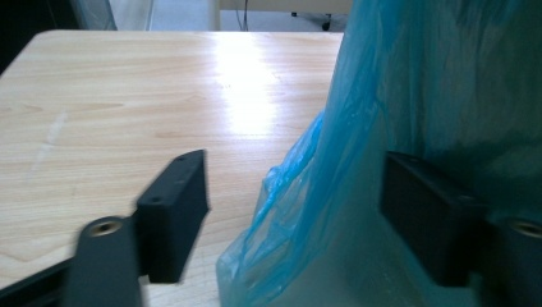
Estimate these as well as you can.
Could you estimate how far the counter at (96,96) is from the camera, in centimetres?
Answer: That's 29cm.
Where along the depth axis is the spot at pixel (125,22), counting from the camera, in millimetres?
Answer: 2039mm.
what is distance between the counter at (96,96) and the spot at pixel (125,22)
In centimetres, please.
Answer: It's about 216cm.
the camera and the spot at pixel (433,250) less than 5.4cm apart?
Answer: No
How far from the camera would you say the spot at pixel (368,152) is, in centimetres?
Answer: Approximately 10cm.
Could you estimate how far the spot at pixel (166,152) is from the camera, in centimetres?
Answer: Close to 24cm.
